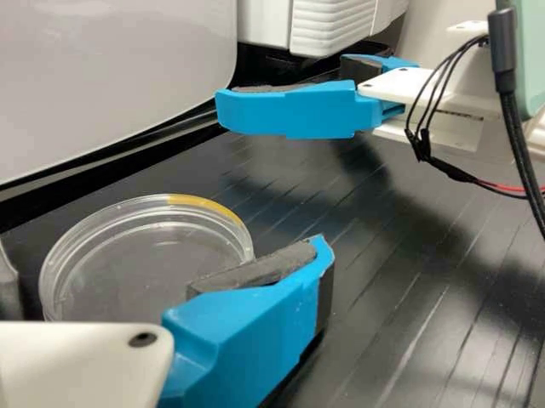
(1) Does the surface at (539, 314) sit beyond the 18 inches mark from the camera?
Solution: no
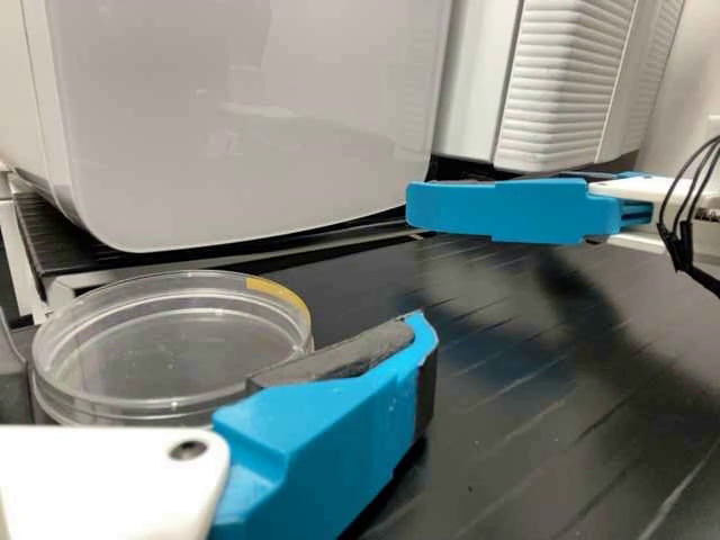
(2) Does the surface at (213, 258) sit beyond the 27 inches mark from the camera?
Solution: no
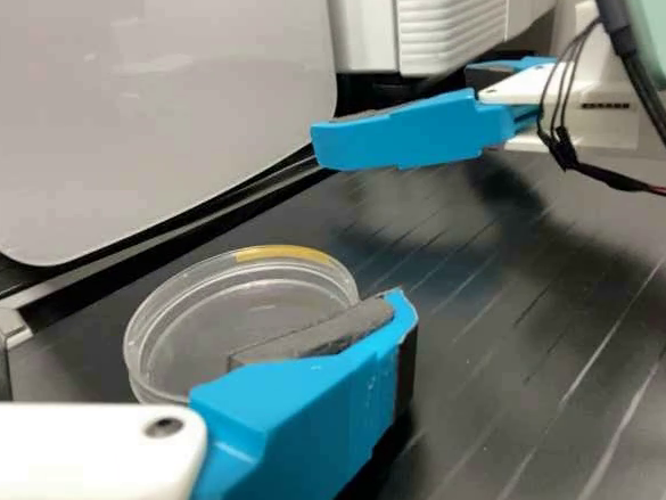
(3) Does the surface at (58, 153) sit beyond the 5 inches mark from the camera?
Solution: yes
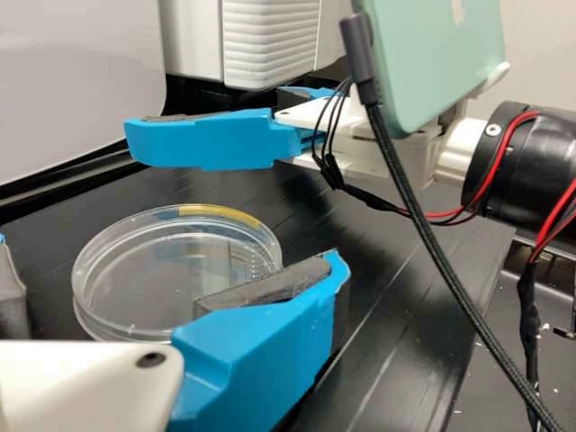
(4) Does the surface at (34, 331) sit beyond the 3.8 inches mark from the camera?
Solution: yes
